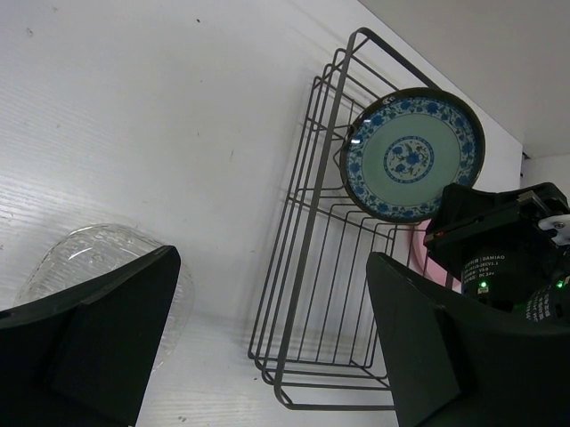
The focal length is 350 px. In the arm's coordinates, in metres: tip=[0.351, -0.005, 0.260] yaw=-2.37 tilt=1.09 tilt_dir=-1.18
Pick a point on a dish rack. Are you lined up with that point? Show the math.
Dish rack: at (315, 350)
Going straight down, the gripper lands at: (140, 249)
Gap right in the image ≈ 0.232 m
Gap up in the image ≈ -0.138 m
Image right, in the arm's axes = (cos(yaw), sin(yaw)) = (cos(-2.37), sin(-2.37)) = (-0.717, -0.697)
Image up, in the arm's axes = (-sin(yaw), cos(yaw)) = (0.697, -0.717)
Move = gap right × image right + gap up × image up = 0.232 × (-0.717, -0.697) + (-0.138) × (0.697, -0.717) = (-0.263, -0.063) m
Goal = tip + move = (0.351, -0.005) + (-0.263, -0.063) = (0.088, -0.068) m
Length of the move = √((-0.263)² + (-0.063)²) = 0.270 m
Lined up (within 0.02 m)? 0.270 ≥ 0.02, so no
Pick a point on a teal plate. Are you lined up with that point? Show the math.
Teal plate: at (416, 142)
Going straight down, the gripper lands at: (140, 249)
Gap right in the image ≈ 0.254 m
Gap up in the image ≈ 0.119 m
Image right, in the arm's axes = (cos(yaw), sin(yaw)) = (cos(-2.37), sin(-2.37)) = (-0.717, -0.697)
Image up, in the arm's axes = (-sin(yaw), cos(yaw)) = (0.697, -0.717)
Move = gap right × image right + gap up × image up = 0.254 × (-0.717, -0.697) + 0.119 × (0.697, -0.717) = (-0.099, -0.262) m
Goal = tip + move = (0.351, -0.005) + (-0.099, -0.262) = (0.252, -0.267) m
Length of the move = √((-0.099)² + (-0.262)²) = 0.280 m
Lined up (within 0.02 m)? 0.280 ≥ 0.02, so no
